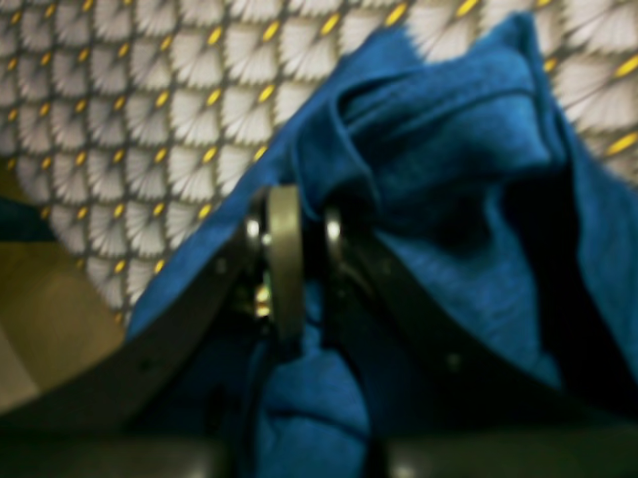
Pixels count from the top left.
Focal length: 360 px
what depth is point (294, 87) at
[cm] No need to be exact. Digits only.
16

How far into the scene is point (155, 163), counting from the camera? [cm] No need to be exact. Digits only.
18

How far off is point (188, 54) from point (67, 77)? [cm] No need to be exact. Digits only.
8

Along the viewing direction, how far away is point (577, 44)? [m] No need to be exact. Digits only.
0.14

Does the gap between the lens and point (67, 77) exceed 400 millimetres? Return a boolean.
false

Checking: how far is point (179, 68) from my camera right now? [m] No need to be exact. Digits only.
0.18

